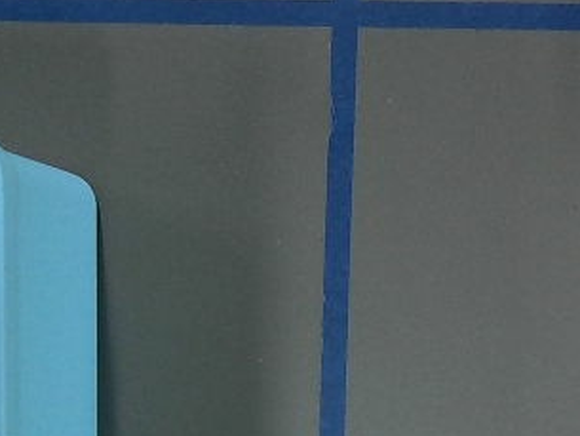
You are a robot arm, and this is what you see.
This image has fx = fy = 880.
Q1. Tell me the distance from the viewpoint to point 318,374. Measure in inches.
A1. Approximately 13.7 in

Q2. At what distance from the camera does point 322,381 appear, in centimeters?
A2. Approximately 34.7 cm

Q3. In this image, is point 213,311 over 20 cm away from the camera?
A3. Yep

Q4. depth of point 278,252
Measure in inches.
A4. Approximately 13.7 in

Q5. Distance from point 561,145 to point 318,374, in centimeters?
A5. Approximately 13.1 cm

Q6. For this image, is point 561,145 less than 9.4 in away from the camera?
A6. Nope

